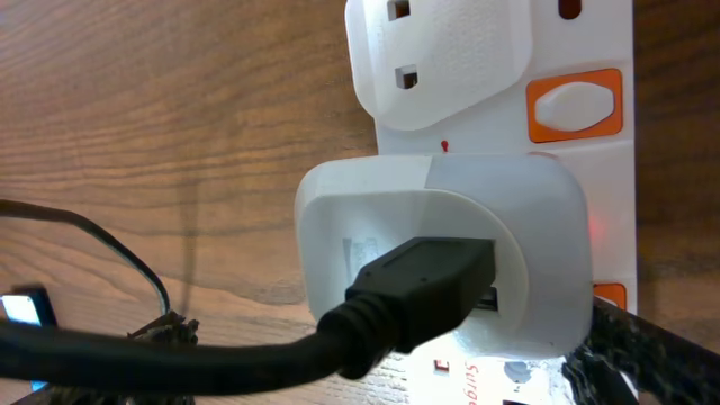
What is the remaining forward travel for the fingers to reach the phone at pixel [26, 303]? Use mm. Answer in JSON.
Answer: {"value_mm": 170}
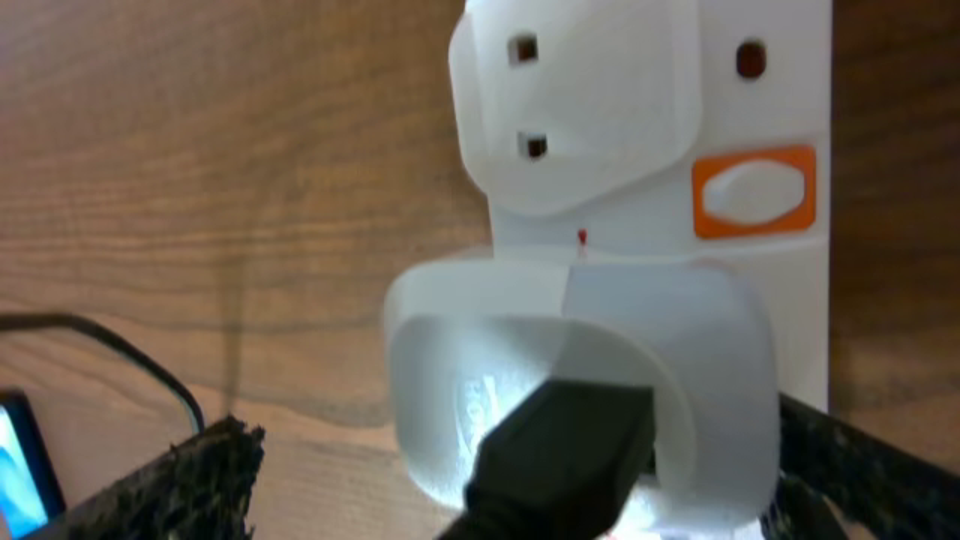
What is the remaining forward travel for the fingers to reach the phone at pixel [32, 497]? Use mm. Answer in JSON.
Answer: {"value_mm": 141}
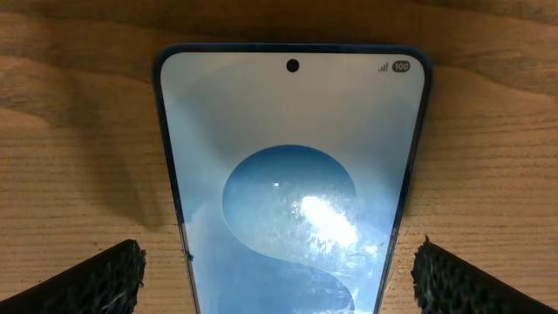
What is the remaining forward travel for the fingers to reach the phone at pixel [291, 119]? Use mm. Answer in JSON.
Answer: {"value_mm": 8}
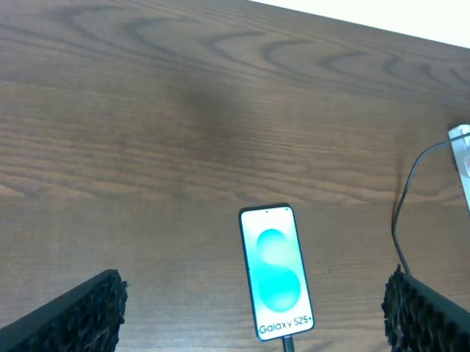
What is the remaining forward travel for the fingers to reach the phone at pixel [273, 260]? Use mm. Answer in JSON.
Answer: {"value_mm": 244}
